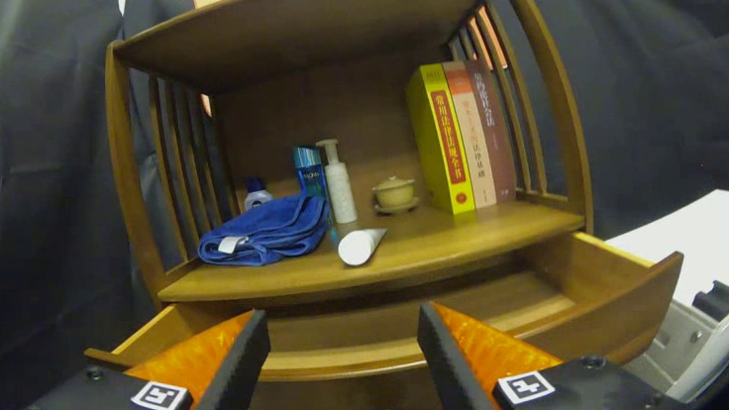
I'm trying to tell which is farther from the camera, the surface at [327, 135] or the surface at [379, 28]. The surface at [327, 135].
Estimate the real-world distance between the surface at [329, 320] and the surface at [226, 177]. 41.2 cm.
Distance of the surface at [513, 367] from the lens? 8.7 cm.
What depth would a depth sensor at the camera report for the surface at [226, 177]? 66.1 cm.
Looking at this photo, what's the depth of the surface at [373, 338]? 40.1 cm.
I'm trying to figure out if the surface at [329, 320] or the surface at [84, 284] is closer to the camera. Which? The surface at [329, 320].
I need the actual distance from the surface at [327, 135] to the surface at [513, 367], not the on-screen one. 64.9 cm.
I want to know how far the surface at [379, 28] is from the surface at [373, 338]. 57.4 cm.
